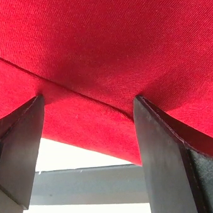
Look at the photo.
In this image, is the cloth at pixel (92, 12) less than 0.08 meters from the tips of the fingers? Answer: Yes.
